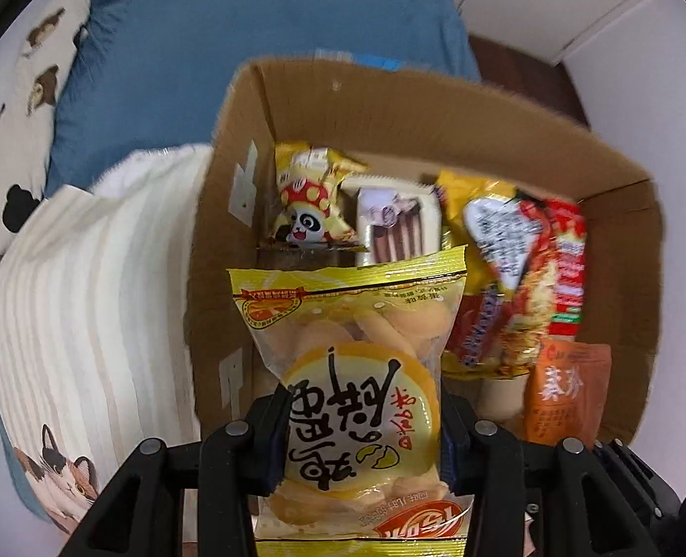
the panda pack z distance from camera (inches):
7.5
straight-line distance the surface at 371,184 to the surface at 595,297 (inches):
9.8
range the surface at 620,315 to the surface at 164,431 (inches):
17.7
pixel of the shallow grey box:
Not in view.
